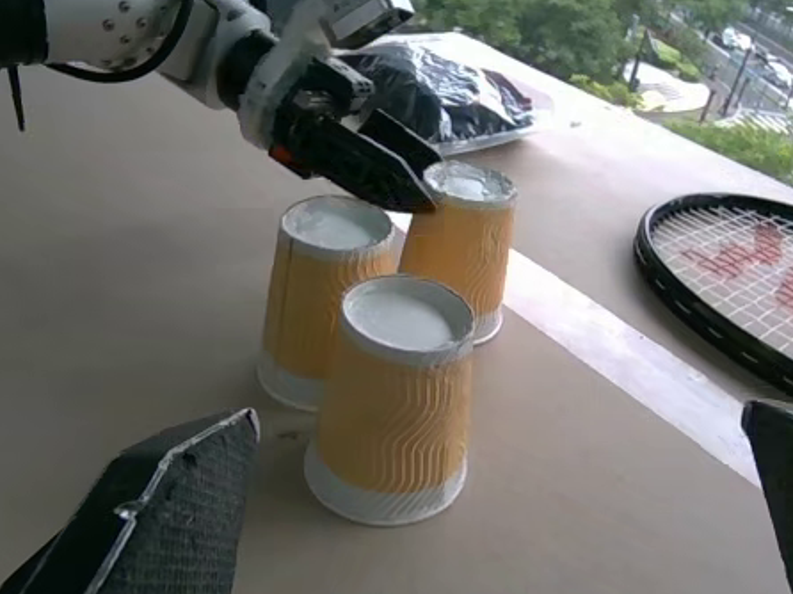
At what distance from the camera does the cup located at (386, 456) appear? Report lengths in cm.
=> 26.6 centimeters
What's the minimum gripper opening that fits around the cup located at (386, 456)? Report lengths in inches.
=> 2.2 inches
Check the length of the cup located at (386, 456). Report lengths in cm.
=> 9.9 centimeters
